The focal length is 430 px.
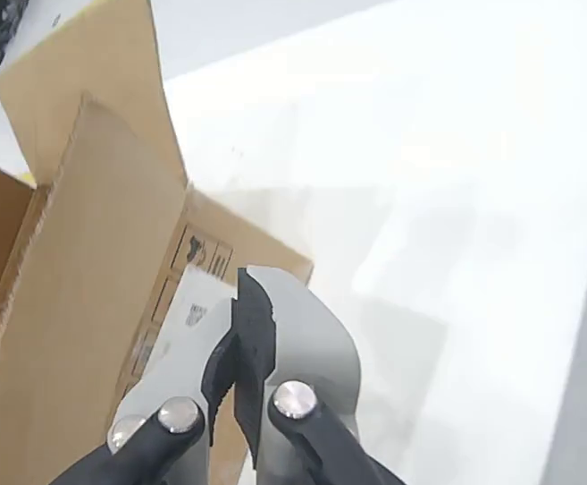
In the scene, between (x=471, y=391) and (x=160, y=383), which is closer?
(x=160, y=383)

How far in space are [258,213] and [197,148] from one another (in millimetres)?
177

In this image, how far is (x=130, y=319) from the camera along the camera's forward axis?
0.817 feet

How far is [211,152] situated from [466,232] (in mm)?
356

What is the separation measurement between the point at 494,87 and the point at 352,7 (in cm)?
128.0

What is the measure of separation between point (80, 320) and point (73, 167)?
79mm

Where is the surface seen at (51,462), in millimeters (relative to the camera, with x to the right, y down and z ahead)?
(-131, 118, 204)

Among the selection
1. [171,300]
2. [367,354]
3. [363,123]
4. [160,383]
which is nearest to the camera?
[160,383]

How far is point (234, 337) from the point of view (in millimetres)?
111

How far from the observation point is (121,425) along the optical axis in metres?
0.076

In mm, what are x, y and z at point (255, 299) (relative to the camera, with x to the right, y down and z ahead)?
(-11, 15, 113)

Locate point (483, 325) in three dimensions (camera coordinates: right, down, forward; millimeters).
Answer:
(129, 57, 302)

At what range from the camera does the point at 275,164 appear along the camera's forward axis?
490 mm

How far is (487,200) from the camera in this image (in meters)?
0.335

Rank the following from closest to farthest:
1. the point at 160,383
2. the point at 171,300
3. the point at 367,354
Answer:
the point at 160,383 → the point at 171,300 → the point at 367,354

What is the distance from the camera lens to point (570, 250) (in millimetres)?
290

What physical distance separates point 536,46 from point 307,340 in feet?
1.184

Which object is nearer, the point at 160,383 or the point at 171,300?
the point at 160,383

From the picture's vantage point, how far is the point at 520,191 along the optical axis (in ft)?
1.061

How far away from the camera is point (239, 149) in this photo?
539mm

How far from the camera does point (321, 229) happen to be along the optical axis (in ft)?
1.375

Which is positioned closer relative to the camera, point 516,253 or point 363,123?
point 516,253

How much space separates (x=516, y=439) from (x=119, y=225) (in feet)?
0.889
